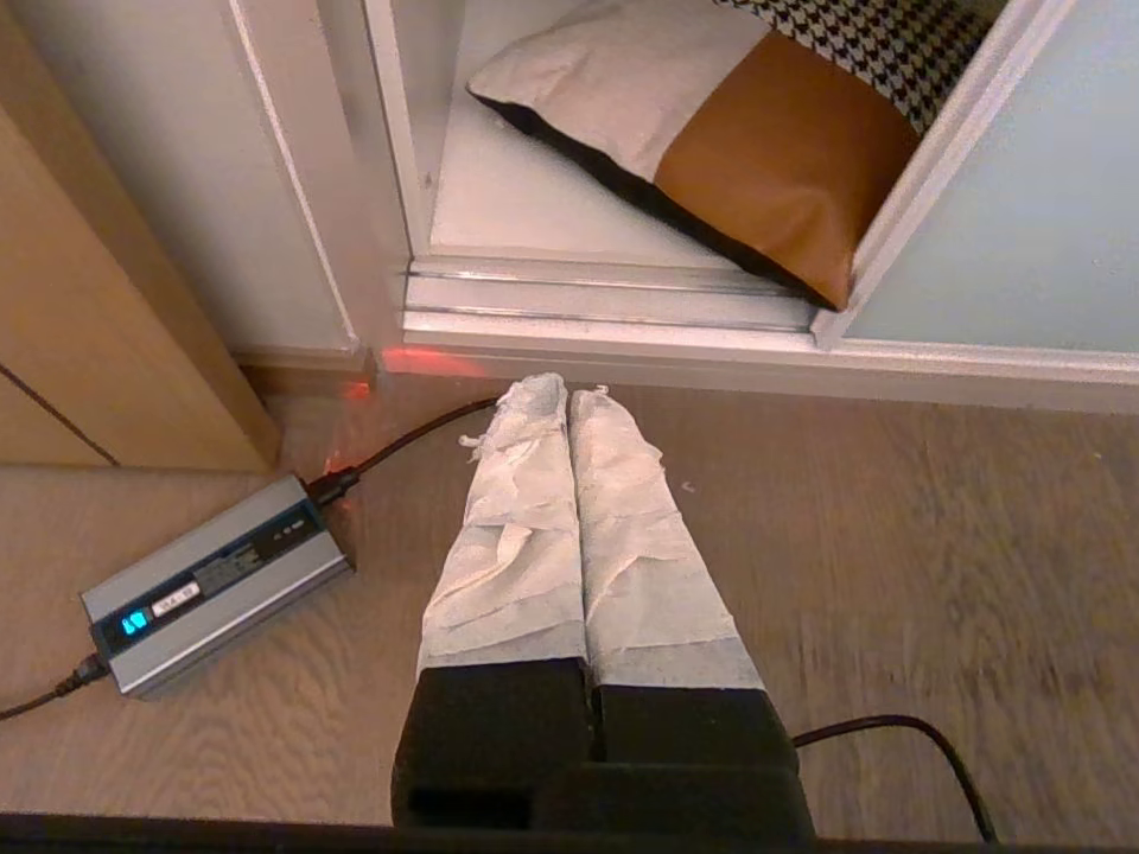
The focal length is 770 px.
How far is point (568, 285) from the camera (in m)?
0.767
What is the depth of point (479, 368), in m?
0.790
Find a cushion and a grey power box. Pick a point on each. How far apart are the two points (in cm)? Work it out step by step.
Cushion: at (745, 110), depth ≈ 67.1 cm
Grey power box: at (260, 555), depth ≈ 67.3 cm
Offset across the image ≈ 57.6 cm
Depth offset = 67.3 - 67.1 = 0.2 cm
Total distance = √(offset across the image² + depth offset²) = √(57.6² + 0.2²) = 57.6 cm
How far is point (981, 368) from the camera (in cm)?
72.6
